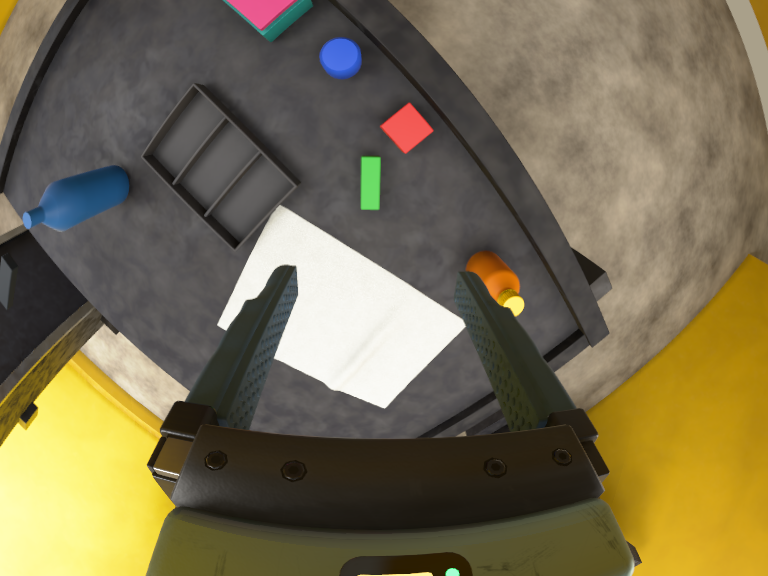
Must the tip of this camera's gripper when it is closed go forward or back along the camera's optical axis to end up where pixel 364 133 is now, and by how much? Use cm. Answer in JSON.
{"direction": "forward", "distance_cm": 26.0}

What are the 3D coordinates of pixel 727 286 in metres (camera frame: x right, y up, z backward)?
(2.411, 0.011, -1.447)

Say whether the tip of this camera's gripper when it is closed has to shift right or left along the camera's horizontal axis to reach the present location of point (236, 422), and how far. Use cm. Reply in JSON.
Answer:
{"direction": "left", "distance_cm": 3.7}

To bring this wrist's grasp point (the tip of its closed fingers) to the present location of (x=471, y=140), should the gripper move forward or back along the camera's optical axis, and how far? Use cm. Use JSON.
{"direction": "forward", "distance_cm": 23.8}

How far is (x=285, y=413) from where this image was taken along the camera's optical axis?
66.0 cm

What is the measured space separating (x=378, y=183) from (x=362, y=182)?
2.2 centimetres

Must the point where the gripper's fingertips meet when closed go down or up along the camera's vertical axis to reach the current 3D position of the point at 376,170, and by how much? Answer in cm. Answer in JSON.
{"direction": "up", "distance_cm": 15.4}

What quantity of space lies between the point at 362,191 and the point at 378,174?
0.032m

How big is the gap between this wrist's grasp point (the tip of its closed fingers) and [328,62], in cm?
33.1

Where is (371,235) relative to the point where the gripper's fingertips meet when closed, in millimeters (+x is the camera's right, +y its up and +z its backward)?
(-15, 76, -329)

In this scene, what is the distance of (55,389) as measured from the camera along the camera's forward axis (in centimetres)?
118.0

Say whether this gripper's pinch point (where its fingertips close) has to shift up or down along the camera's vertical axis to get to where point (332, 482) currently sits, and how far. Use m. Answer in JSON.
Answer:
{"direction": "down", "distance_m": 0.036}

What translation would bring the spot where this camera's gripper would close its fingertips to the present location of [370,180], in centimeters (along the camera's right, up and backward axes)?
(-1.5, 14.2, -26.5)

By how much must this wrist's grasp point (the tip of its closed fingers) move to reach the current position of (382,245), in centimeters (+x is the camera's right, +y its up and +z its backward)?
(0.1, 6.2, -33.7)

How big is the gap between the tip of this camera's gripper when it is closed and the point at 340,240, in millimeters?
343

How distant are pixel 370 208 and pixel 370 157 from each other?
71 millimetres

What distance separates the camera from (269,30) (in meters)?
0.319

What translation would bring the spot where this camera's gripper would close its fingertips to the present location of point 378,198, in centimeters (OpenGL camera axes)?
(-0.4, 12.0, -27.7)

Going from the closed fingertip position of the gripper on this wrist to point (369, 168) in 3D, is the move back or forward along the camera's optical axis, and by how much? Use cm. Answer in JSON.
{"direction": "forward", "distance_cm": 25.7}

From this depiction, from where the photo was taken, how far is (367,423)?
68.4cm
